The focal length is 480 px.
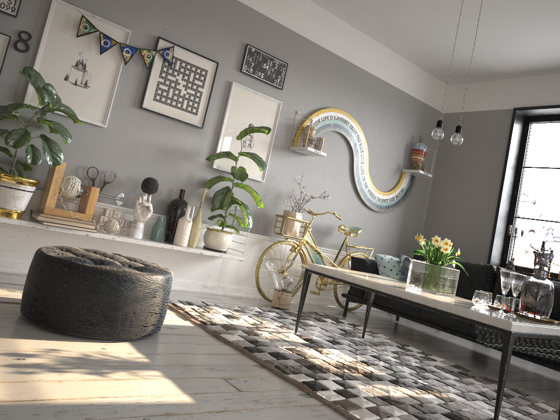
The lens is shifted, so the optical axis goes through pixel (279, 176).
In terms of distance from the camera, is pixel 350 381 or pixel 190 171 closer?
pixel 350 381

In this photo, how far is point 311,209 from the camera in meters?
5.04

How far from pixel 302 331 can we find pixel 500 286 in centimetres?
185

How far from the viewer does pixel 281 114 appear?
4741 millimetres

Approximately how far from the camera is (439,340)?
4.49 metres

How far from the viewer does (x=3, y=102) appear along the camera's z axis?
3.30 m

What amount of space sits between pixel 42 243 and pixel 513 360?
4.05 meters

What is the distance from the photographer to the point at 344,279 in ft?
10.1

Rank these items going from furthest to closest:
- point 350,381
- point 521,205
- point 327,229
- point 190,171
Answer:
point 521,205, point 327,229, point 190,171, point 350,381

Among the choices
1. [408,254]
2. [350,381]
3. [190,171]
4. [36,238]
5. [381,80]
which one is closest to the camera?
[350,381]

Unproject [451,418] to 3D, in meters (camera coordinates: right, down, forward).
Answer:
(0.79, 1.11, 2.22)

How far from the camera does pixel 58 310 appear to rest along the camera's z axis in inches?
87.8

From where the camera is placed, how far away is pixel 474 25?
466cm

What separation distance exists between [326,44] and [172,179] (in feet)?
7.24

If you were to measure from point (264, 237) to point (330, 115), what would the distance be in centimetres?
147

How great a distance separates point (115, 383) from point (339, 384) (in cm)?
108

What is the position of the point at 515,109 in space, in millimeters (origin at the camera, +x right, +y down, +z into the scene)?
(2705, -771, 5546)

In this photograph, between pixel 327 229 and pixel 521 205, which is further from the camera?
pixel 521 205

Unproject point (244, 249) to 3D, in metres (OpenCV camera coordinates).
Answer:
(-0.31, 0.64, 4.23)

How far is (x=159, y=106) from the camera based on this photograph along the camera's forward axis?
156 inches

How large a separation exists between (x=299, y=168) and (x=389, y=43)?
1.85 metres

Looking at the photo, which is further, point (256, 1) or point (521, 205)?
point (521, 205)

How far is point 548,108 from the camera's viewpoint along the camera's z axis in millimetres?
5265
